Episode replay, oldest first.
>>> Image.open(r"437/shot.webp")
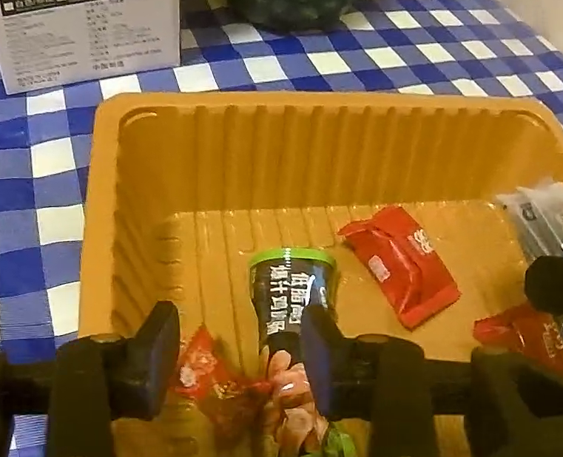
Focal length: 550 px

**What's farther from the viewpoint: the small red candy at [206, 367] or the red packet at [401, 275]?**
The red packet.

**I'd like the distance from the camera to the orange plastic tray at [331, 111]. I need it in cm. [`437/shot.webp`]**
28.9 cm.

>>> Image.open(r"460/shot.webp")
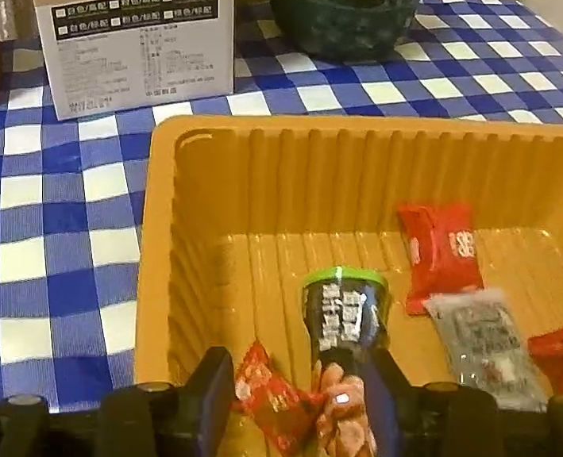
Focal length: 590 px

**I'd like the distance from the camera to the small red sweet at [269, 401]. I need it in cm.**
24.2 cm.

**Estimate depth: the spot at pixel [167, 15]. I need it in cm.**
36.8 cm.

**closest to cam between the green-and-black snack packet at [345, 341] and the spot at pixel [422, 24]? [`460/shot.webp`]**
The green-and-black snack packet at [345, 341].

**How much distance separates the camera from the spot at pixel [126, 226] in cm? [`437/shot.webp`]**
23.5 cm.

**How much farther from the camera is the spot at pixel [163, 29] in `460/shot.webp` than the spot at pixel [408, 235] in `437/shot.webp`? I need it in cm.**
8.6 cm.

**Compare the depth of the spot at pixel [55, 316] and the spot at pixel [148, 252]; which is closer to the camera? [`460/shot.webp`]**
The spot at pixel [148, 252].

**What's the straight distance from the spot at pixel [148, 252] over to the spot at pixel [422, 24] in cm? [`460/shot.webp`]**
41.8 cm.

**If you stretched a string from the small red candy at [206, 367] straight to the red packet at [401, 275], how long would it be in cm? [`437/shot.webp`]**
11.3 cm.

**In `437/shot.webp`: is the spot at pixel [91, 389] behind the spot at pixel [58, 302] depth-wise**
No.

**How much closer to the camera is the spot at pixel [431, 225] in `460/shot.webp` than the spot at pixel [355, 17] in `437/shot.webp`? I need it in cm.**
16.3 cm.

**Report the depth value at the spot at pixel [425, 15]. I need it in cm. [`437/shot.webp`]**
50.4 cm.

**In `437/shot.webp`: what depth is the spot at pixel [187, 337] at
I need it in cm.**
26.0 cm.

